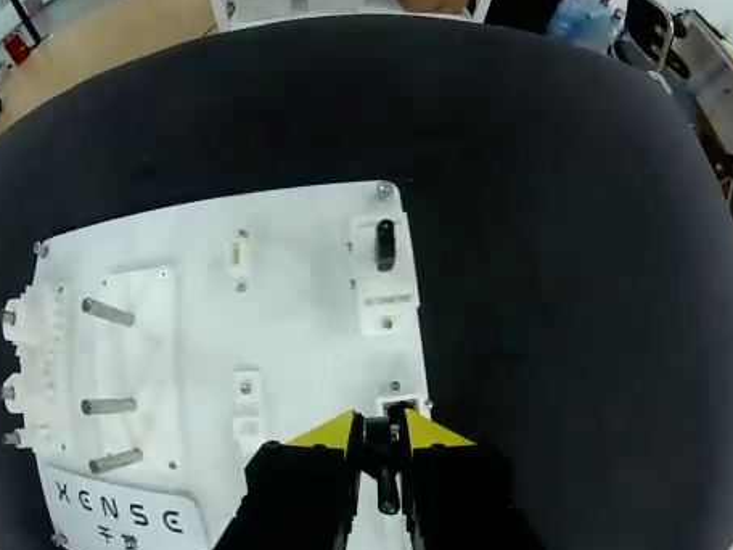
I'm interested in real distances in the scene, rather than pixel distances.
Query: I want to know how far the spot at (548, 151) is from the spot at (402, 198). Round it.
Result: 13 centimetres
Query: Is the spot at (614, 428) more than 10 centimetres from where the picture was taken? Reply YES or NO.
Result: YES
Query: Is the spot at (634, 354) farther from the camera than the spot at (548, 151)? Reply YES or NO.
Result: NO
